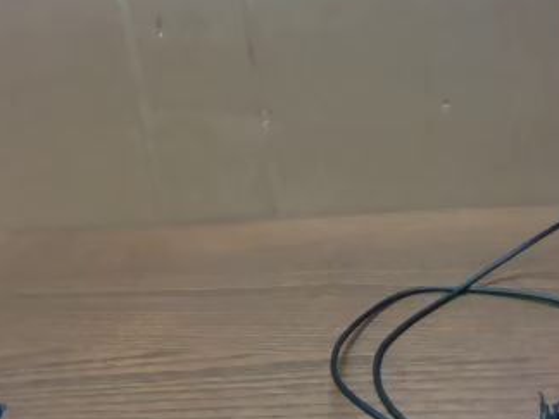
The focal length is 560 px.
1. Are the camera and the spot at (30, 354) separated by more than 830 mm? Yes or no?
no
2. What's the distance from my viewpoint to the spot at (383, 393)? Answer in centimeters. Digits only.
35.6
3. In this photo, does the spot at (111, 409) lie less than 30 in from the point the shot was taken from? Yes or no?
yes
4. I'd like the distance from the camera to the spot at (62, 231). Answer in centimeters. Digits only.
70.7
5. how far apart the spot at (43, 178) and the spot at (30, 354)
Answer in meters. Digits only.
0.307
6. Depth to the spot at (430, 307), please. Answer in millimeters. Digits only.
436
